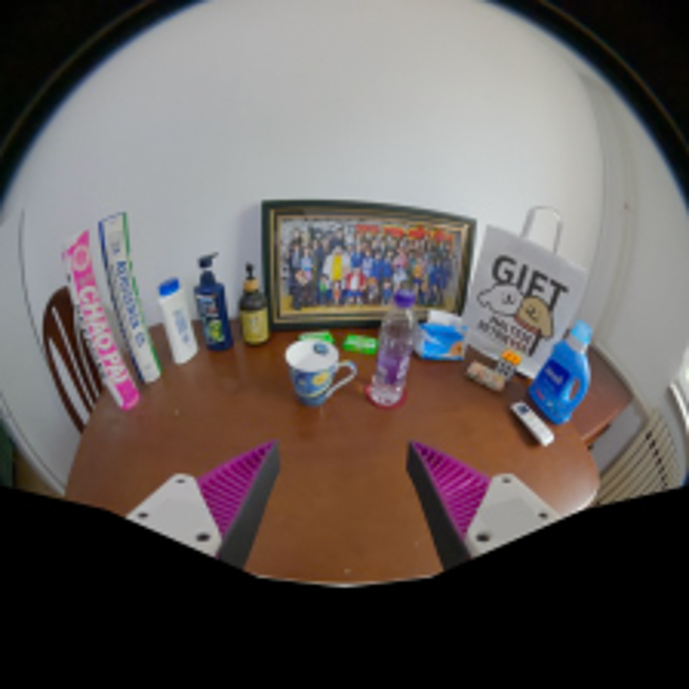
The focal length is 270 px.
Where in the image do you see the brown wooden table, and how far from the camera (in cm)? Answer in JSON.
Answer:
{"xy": [339, 478], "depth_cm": 38.9}

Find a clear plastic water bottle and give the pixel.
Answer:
[392, 352]

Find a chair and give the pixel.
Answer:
(63, 346)

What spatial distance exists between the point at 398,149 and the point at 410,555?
0.882m

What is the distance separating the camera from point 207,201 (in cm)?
56.2

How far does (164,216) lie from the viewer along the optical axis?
1.788 ft

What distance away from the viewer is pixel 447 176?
2.110 feet

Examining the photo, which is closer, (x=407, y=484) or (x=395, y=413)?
(x=407, y=484)

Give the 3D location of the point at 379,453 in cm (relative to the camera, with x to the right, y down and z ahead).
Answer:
(5.8, 19.0, 43.3)

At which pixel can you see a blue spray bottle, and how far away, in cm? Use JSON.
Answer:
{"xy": [567, 373], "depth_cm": 44.5}

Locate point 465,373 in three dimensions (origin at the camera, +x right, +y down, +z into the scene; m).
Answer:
(0.300, 0.077, 0.626)

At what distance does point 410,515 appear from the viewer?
0.337 meters

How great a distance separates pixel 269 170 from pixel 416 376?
24.82 inches

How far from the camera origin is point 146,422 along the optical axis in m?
0.410

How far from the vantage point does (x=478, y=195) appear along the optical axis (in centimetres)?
68.8

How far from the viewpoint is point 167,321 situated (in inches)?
19.94

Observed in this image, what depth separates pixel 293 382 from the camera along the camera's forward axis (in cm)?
48.3

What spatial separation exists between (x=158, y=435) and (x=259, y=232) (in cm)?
54.9

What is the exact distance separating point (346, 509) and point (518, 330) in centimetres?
59.3

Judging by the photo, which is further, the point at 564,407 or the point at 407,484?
the point at 564,407

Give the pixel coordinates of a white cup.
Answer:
(315, 367)

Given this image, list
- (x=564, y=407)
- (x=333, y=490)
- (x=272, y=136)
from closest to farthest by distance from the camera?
(x=333, y=490), (x=564, y=407), (x=272, y=136)
